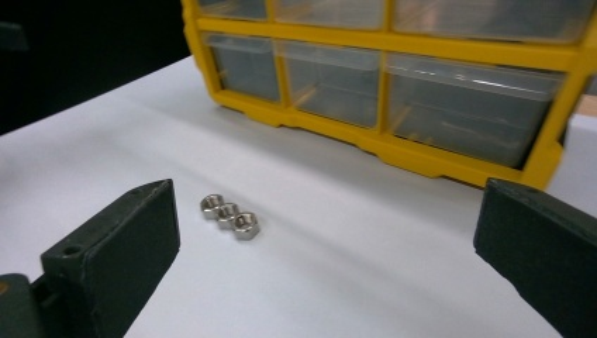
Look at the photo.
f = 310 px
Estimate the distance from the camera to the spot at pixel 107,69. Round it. Close to 127cm.
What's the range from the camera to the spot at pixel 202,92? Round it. About 49cm.
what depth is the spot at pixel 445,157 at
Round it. It's 26cm away.
